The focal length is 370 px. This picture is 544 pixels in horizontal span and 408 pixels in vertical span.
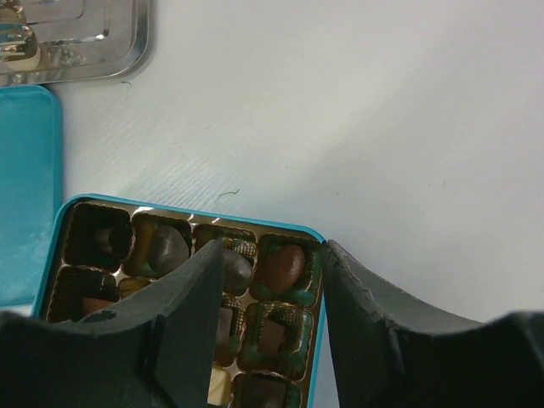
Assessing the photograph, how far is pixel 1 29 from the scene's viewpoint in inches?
13.42

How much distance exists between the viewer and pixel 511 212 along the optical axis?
0.865 feet

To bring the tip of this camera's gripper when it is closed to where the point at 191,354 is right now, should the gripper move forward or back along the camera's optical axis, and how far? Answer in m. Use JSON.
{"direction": "back", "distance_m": 0.060}

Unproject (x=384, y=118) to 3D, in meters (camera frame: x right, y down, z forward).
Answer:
(0.088, -0.067, 0.286)

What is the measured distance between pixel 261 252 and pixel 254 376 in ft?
0.243

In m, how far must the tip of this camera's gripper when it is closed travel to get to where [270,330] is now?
0.096

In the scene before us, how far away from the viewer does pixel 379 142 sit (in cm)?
28.3

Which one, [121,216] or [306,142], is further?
[306,142]

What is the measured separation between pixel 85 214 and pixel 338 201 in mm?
179

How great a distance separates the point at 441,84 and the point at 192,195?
214mm

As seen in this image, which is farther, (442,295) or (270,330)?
(442,295)

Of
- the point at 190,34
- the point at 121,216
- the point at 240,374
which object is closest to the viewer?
the point at 240,374

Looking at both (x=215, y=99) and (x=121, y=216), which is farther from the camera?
(x=215, y=99)

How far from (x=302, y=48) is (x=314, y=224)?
146 millimetres

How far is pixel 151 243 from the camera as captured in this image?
9.87 inches

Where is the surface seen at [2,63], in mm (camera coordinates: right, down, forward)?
(-245, -128, 334)

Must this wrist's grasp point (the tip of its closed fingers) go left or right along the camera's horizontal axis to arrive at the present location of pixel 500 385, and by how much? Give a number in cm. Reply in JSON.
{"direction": "right", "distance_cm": 2.3}

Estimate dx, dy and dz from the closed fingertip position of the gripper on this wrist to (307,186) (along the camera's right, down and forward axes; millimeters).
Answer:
(27, -31, 134)

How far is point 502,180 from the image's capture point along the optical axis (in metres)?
0.268

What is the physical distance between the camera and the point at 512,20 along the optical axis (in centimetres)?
28.7

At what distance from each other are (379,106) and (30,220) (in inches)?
11.77

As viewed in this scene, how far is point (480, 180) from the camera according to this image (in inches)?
10.62

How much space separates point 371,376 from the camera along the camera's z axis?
0.230ft

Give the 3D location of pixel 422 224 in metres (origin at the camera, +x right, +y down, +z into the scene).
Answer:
(0.111, 0.015, 0.269)

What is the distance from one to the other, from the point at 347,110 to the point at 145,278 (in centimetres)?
19.5

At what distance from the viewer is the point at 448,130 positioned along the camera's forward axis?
278 millimetres

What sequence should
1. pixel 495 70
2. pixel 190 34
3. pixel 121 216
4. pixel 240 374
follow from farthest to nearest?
pixel 190 34 → pixel 495 70 → pixel 121 216 → pixel 240 374
